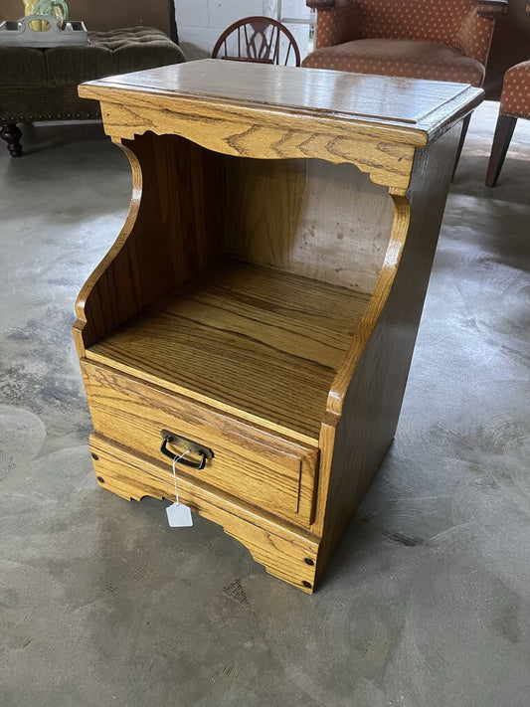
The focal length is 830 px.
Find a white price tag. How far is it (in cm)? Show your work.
Pixel: (178, 507)
Opposite edges: (176, 456), (179, 527)
Span in the image = √((179 - 176)² + (527 - 456)²) = 71 px
Real span ≈ 10.0 cm
Distance = focal length · real span / span in the image = 830 · 10.0 / 71 = 116.9 cm
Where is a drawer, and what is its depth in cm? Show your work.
Pixel: (213, 430)
Opposite edges: (86, 386), (312, 493)
Span in the image = √((312 - 86)² + (493 - 386)²) = 250 px
Real span ≈ 32.7 cm
Distance = focal length · real span / span in the image = 830 · 32.7 / 250 = 108.6 cm
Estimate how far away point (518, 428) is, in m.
1.433
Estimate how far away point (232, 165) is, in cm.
124.5
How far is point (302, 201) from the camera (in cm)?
121.2
